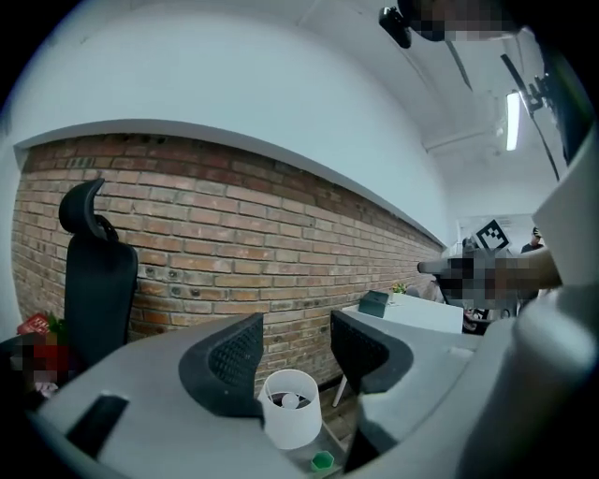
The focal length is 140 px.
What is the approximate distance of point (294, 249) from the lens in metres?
0.66

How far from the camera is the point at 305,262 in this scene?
0.69 m

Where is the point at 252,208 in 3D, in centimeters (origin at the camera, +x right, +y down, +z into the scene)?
(-19.6, -14.0, 56.8)

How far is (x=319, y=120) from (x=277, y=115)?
0.726ft

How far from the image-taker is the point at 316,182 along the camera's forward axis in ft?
2.36

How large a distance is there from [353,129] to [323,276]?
33.88 inches

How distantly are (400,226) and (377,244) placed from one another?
45.3 cm

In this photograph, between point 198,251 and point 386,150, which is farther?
point 386,150

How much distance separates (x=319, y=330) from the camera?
74.1 centimetres

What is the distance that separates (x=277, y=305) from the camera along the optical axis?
621 mm

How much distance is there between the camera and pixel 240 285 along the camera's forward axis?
54.5cm

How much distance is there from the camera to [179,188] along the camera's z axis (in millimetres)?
430

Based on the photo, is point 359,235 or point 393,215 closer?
point 359,235

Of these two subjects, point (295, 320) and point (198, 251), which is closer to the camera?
point (198, 251)

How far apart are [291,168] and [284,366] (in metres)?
1.05

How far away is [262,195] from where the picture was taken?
0.59 meters

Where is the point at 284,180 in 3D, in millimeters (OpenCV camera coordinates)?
(-71, -289, 633)

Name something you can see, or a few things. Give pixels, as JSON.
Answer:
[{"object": "lamp", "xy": [289, 408]}, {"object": "cup", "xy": [322, 458]}]
